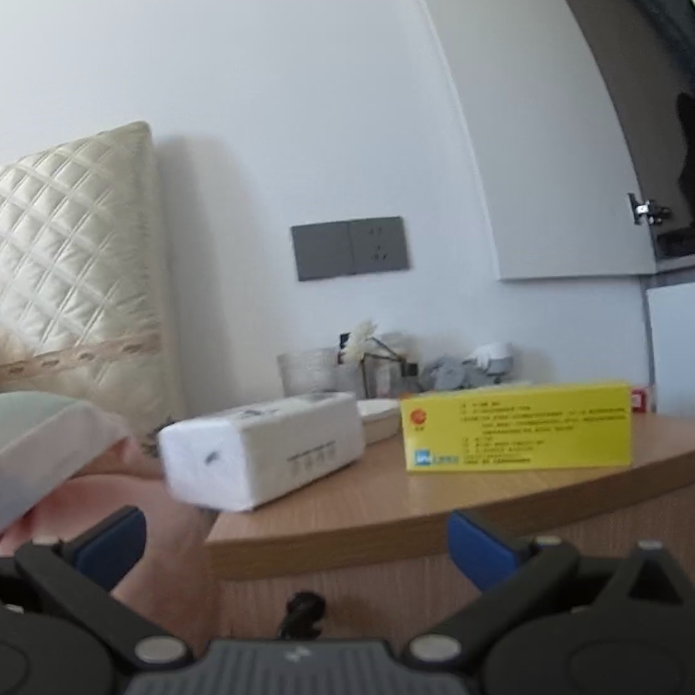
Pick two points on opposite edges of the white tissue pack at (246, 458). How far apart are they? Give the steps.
Real span ≈ 15.6 cm
Edges: (166, 477), (362, 431)
Span in the image = √((362 − 166)² + (477 − 431)²) = 201 px
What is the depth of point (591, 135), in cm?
62.1
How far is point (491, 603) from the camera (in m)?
0.070
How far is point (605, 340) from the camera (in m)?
0.690
